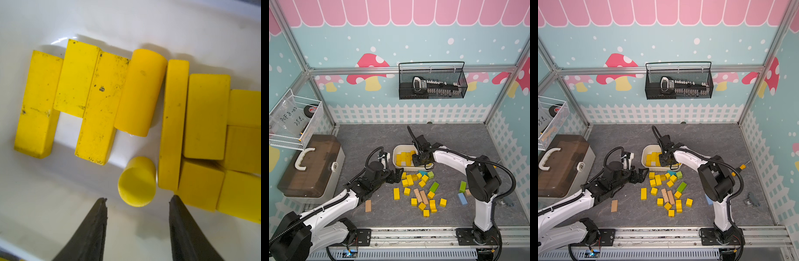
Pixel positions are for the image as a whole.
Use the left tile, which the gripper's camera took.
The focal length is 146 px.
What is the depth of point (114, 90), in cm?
12.5
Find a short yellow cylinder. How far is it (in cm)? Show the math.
Location: (137, 182)
Edges: (118, 181), (155, 181)
Apparent size = 155 − 118 = 37 px
Real size ≈ 2.9 cm
Depth = focal length × real size / apparent size = 146 × 2.9 / 37 = 11.4 cm
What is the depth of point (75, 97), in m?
0.129
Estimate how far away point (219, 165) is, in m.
0.111
